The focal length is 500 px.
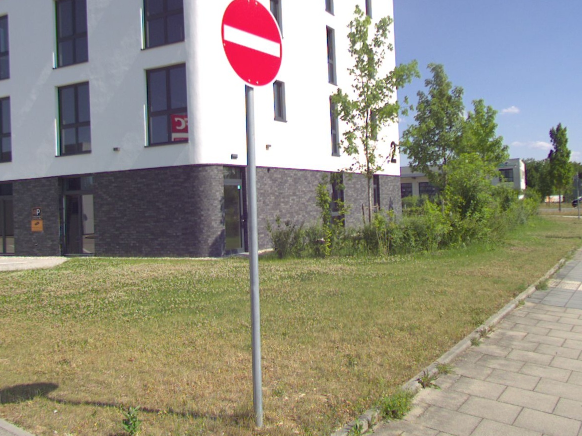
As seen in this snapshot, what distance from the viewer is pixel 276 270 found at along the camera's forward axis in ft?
35.8

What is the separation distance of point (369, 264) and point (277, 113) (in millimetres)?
9669

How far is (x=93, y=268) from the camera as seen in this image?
13.7m

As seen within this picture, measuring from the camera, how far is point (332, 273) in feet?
32.0

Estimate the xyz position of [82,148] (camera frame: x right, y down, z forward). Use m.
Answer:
(-7.66, -2.48, 17.77)

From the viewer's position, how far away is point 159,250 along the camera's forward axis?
52.8 feet

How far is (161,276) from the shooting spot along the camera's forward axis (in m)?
10.9

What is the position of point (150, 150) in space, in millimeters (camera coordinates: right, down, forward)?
(-4626, -2169, 16057)

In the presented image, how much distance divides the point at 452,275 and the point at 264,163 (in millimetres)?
9675

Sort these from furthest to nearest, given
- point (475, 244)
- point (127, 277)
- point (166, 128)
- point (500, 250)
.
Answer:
point (166, 128) > point (475, 244) > point (500, 250) > point (127, 277)

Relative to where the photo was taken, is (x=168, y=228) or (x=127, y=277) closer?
(x=127, y=277)

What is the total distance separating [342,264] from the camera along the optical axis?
11505 mm

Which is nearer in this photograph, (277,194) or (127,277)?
(127,277)

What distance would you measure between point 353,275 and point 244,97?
929cm

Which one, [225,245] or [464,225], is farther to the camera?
[225,245]

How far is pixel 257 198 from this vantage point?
1734cm

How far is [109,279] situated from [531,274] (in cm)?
849

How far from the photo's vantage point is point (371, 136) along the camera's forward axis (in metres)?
14.2

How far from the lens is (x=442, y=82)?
1938cm

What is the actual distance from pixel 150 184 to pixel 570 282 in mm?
12099

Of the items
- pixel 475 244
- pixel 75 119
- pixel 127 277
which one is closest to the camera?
pixel 127 277

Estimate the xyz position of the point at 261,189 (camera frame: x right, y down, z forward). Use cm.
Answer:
(-107, -100, 1746)

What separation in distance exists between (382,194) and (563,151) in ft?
83.8
